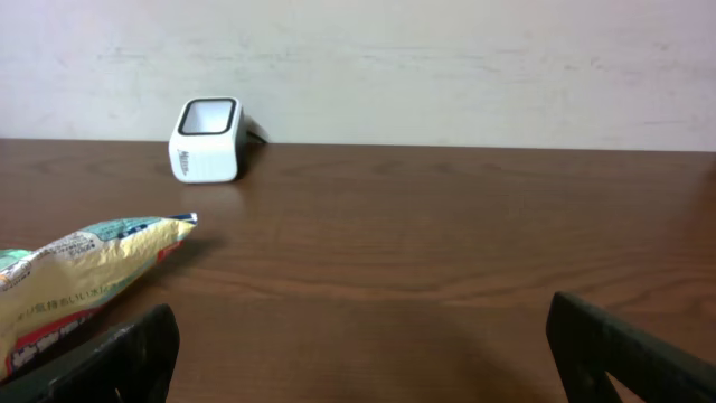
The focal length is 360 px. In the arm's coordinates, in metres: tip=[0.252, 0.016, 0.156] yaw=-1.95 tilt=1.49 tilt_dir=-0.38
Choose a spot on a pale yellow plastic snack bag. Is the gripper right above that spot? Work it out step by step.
Pale yellow plastic snack bag: pixel (60, 280)
Where the gripper would land: below the image
Error right in the image ≈ -0.205 m
Error up in the image ≈ 0.122 m
Image right, in the arm's axes = (cos(yaw), sin(yaw)) = (cos(-1.95), sin(-1.95)) = (-0.370, -0.929)
Image up, in the arm's axes = (-sin(yaw), cos(yaw)) = (0.929, -0.370)
Move = error right × image right + error up × image up = -0.205 × (-0.370, -0.929) + 0.122 × (0.929, -0.370) = (0.189, 0.145) m
Target = tip + move = (0.252, 0.016) + (0.189, 0.145) = (0.441, 0.161) m
Length of the move = √(0.189² + 0.145²) = 0.238 m
Lined up (within 0.02 m)? 0.238 ≥ 0.02, so no
